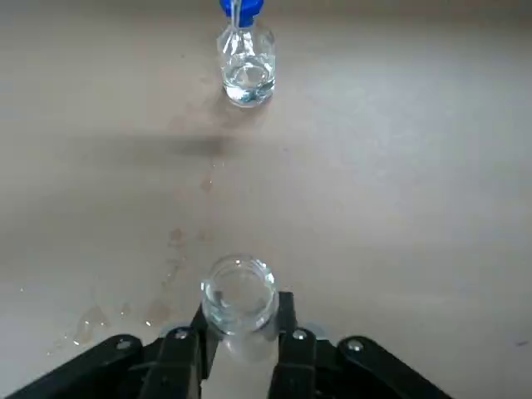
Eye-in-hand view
### Should the photographer's focus distance for the bottle near (x=246, y=46) be set farther or nearer compared with that for the vial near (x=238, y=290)?
farther

### Sweeping your gaze down the frame from its upper edge, which would you notice first, the bottle near (x=246, y=46) or the vial?
the bottle

### Using a camera frame where z increases straight out from the lens, is the z value of the vial smaller than that of the bottle near (x=246, y=46)?
yes

### Which is nearer to bumping into the bottom border of the picture: the bottle near (x=246, y=46) or the vial?
the vial

